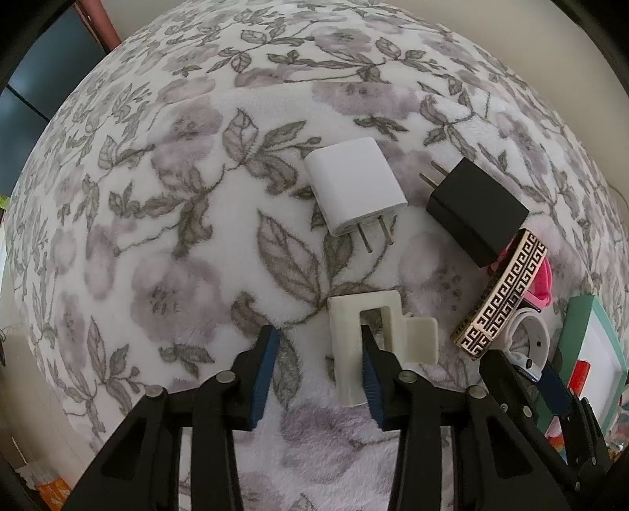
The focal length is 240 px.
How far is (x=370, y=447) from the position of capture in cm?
11.4

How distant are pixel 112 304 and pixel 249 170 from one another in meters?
0.13

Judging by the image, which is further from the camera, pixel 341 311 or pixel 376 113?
pixel 376 113

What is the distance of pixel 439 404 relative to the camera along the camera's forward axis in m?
0.06

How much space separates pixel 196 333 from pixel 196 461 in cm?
9.4

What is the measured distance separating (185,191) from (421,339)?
0.532 ft

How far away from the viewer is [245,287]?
12.7 cm

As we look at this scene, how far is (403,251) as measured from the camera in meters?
0.13

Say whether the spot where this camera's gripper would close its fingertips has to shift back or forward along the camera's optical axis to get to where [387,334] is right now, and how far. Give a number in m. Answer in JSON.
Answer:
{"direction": "back", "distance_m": 0.024}

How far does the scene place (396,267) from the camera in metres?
0.13

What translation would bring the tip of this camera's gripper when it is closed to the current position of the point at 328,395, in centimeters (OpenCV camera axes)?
(0.8, 3.4, -1.1)

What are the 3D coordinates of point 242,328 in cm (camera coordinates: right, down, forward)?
(-3.8, 3.2, 12.4)

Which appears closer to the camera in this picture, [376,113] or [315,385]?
[315,385]

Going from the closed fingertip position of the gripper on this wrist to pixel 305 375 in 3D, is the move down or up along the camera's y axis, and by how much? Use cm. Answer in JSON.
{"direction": "down", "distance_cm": 2.1}

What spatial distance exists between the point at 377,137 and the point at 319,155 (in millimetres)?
58

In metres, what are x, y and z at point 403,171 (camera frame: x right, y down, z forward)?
(0.057, -0.062, 0.136)

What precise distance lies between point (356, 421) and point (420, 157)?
0.17 meters

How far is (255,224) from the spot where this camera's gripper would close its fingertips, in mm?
68

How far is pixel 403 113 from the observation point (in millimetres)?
140

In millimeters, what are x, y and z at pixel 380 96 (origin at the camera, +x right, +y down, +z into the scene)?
(47, -122, 134)

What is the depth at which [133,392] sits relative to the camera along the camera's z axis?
118mm

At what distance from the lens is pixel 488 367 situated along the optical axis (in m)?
0.10

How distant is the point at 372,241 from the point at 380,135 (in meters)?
0.08

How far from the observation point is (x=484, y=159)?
0.439ft

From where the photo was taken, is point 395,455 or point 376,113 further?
point 376,113
